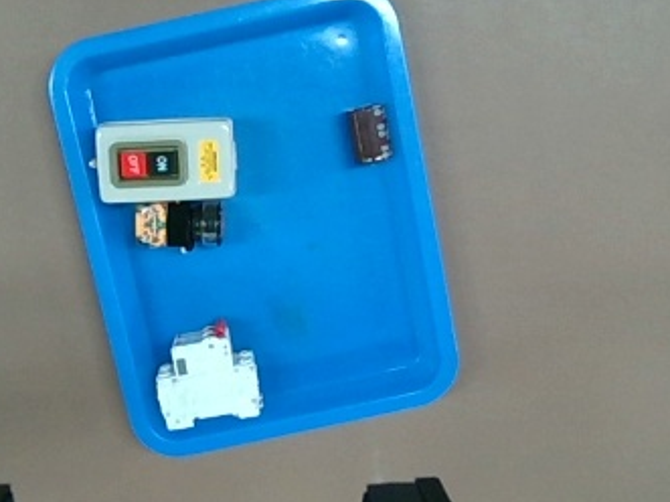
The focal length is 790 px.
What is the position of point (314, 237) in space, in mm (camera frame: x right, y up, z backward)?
(-18, 11, -631)

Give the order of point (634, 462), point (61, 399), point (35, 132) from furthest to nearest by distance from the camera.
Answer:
1. point (634, 462)
2. point (61, 399)
3. point (35, 132)

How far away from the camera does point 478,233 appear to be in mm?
651

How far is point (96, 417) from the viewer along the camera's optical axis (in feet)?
2.09

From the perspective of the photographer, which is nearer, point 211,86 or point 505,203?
point 211,86

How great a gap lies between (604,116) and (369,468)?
0.34 metres

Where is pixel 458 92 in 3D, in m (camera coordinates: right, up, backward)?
(0.095, 0.125, -0.627)

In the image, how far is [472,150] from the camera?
638 mm

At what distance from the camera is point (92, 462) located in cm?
64.3

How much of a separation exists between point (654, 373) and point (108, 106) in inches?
19.72

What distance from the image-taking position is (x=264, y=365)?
646mm

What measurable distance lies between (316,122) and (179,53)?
119 mm

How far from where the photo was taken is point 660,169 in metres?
0.66

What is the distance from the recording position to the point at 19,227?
599 mm

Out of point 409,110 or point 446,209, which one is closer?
point 409,110

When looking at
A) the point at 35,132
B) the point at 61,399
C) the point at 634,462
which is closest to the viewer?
the point at 35,132

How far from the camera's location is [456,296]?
0.66 meters

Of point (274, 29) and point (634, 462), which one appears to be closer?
point (274, 29)

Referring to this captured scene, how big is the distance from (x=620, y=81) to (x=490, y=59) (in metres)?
0.10

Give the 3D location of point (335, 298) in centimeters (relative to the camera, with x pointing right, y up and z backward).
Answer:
(-0.2, -3.8, -64.3)

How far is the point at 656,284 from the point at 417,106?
24.9cm

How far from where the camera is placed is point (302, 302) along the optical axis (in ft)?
2.10

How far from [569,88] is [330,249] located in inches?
8.92
